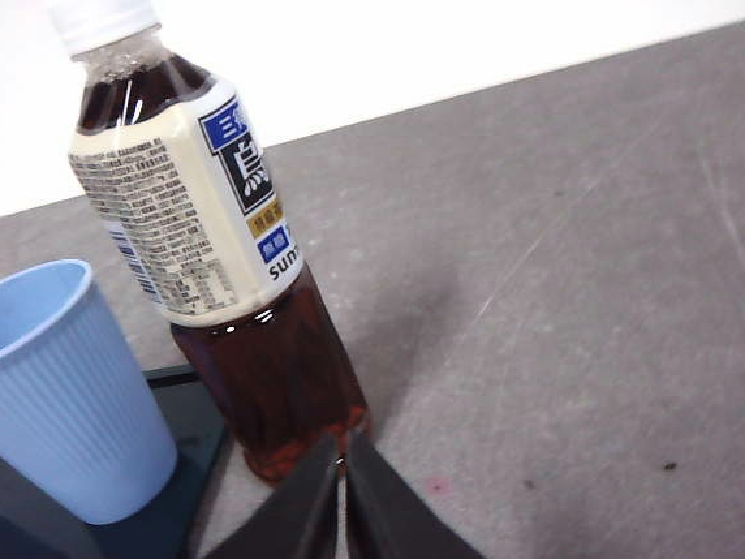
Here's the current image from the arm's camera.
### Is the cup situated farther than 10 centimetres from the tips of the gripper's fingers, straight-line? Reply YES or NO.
YES

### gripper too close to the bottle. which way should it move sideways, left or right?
right

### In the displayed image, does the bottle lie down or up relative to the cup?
up

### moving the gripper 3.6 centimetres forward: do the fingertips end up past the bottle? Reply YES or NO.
NO

